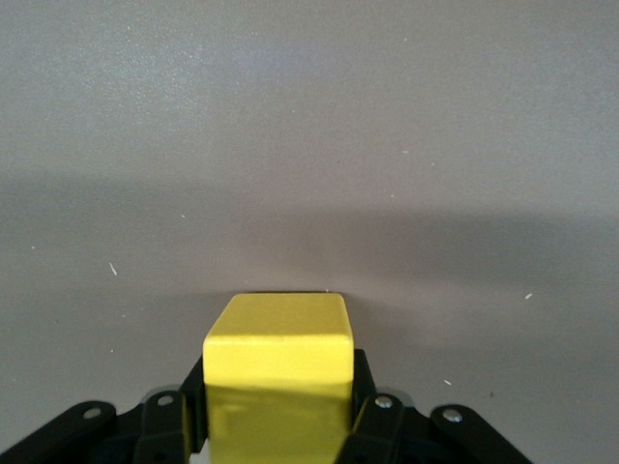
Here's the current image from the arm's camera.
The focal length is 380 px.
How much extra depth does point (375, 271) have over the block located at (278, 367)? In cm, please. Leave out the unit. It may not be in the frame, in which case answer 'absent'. 4.2
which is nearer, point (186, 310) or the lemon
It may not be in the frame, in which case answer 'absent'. absent
